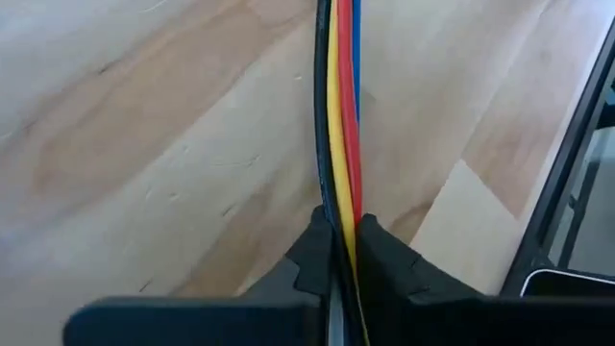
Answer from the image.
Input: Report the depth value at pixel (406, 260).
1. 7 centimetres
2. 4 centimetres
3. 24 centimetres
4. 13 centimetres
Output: 1
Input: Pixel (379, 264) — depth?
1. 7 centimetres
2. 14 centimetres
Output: 1
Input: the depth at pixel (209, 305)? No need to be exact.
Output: 3 centimetres
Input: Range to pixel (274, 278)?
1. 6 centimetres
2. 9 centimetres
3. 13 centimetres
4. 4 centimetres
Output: 1
